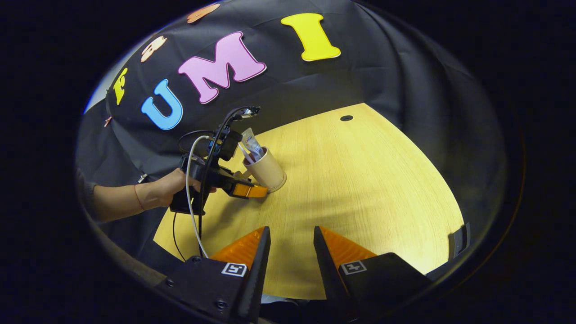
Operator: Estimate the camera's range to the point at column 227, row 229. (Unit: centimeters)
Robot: Roughly 32.4 centimeters.
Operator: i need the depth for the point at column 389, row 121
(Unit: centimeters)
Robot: Roughly 36.5 centimeters.
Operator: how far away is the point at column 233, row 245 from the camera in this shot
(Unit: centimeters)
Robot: Roughly 10.8 centimeters.
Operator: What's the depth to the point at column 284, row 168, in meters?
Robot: Roughly 0.426 meters.
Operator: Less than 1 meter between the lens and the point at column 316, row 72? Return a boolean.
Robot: True
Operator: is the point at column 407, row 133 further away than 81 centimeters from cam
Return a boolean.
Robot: False
